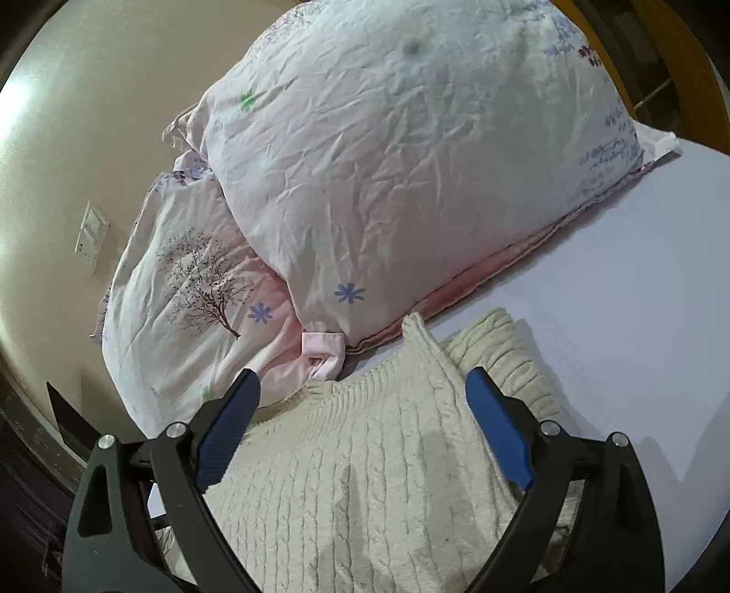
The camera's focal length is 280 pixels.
the depth at the surface at (428, 106) in cm? -> 14.3
distance from camera to the surface at (278, 108) in cm? -> 16.9
How far away does the surface at (564, 242) sit from the point where this was shot in cm? -> 18.6
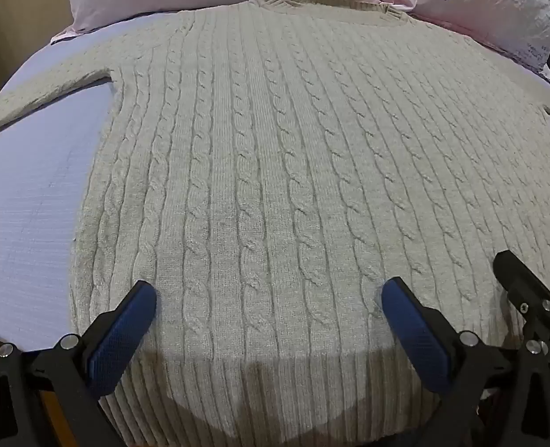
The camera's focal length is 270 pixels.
the depth at the surface at (181, 167) in cm? -> 13.4
distance from camera to the surface at (135, 422) in cm? -> 8.0
How far away does the surface at (159, 141) sit from the point where this was shot in cm? -> 14.2
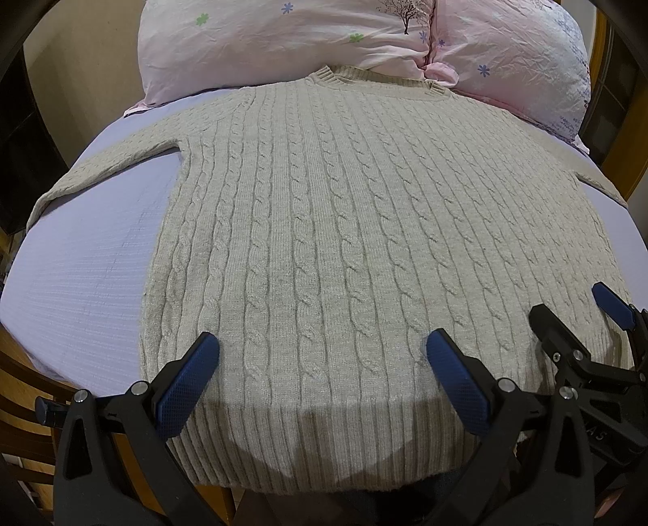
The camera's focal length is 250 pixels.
the depth at the surface at (200, 183) in cm? -> 15.7
distance from camera to the surface at (140, 240) in cm? -> 14.2
How far away does the surface at (408, 204) sit from the point where this was shot in cm? -> 14.9
